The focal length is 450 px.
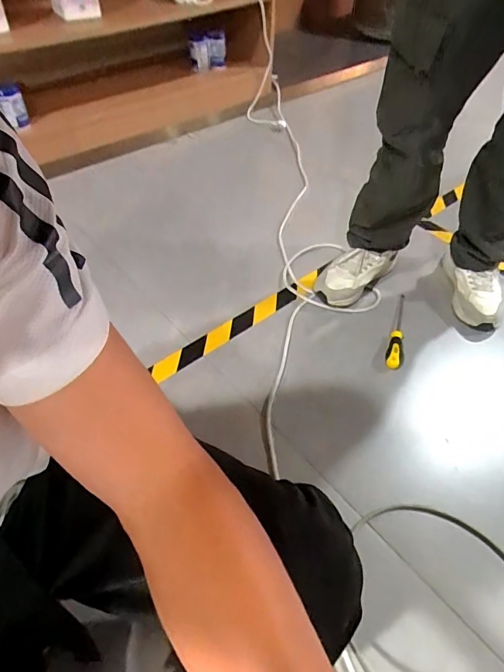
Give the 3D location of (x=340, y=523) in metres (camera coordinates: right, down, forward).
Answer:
(0.063, 0.134, 0.320)

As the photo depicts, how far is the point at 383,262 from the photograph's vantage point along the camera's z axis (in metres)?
1.035

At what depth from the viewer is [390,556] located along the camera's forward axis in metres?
0.711

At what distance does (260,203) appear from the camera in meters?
1.365

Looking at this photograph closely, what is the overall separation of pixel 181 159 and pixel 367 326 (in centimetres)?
89.4

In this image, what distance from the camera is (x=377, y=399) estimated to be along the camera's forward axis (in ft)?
2.828

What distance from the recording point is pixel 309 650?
21.6 centimetres

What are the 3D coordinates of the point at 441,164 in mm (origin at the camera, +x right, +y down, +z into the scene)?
(393, -355, 930)

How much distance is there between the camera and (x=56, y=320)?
205mm

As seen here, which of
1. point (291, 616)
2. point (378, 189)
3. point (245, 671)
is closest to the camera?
point (245, 671)

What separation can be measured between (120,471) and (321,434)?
2.232 ft

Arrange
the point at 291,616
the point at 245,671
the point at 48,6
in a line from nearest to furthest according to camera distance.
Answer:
the point at 245,671 → the point at 291,616 → the point at 48,6

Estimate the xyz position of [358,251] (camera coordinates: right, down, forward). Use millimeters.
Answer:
(247, -196, 1041)

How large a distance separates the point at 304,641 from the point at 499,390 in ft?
2.959

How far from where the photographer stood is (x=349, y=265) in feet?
3.422

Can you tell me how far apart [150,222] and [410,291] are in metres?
0.736

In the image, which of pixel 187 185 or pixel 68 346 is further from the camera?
pixel 187 185

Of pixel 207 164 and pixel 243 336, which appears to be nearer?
pixel 243 336

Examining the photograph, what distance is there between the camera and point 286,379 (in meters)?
0.924

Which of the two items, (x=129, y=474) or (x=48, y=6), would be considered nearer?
(x=129, y=474)

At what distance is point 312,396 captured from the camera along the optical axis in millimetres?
894

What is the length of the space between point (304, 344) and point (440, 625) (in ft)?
1.835

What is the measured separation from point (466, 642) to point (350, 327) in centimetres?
61.5
